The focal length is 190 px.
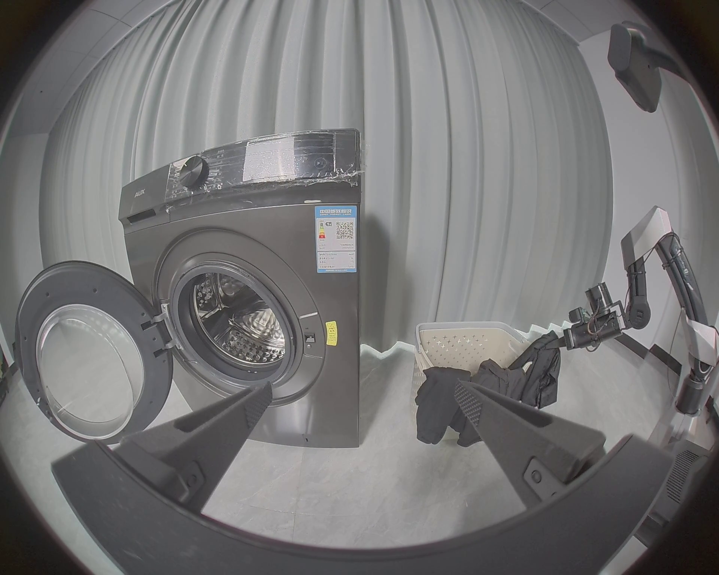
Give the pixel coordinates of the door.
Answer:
(91, 351)

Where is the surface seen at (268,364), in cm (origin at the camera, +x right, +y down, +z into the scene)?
(-25.4, 21.6, 49.5)

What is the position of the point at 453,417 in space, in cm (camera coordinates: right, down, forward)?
(25.2, 34.7, 42.7)

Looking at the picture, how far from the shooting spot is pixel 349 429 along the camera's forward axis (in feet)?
1.598

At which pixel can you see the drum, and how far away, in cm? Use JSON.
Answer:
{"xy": [239, 318], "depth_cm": 69.4}

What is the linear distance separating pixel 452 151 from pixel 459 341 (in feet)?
2.853

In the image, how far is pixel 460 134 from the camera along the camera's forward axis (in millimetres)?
712

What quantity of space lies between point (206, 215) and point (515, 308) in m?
1.454

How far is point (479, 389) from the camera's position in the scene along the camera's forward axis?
8.0 centimetres

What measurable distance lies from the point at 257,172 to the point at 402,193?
68.5cm

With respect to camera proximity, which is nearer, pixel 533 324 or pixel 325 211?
pixel 325 211

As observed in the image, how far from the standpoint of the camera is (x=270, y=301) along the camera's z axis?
351 millimetres

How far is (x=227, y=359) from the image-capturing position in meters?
0.475

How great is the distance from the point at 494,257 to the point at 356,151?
0.964m

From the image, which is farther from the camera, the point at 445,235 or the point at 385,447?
the point at 445,235

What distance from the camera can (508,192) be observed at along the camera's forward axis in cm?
77.4

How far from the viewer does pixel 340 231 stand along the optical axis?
0.310 metres

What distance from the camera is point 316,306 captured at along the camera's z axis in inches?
14.00

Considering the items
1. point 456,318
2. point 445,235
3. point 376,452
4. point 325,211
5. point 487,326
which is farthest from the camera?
point 456,318
